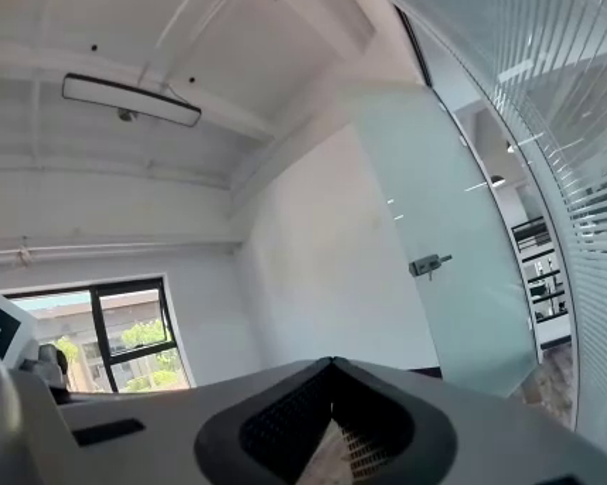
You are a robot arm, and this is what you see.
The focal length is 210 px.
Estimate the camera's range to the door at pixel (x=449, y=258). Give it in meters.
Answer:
Looks like 0.926 meters.
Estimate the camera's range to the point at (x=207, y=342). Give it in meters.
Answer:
Looks like 2.612 meters.
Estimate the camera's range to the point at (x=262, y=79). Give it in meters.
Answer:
Looks like 2.191 meters.
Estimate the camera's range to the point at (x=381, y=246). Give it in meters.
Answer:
Looks like 1.777 meters.
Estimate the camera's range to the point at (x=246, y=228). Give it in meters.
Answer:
Looks like 3.047 meters.
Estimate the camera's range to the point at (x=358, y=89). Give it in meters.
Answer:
Looks like 1.202 meters.
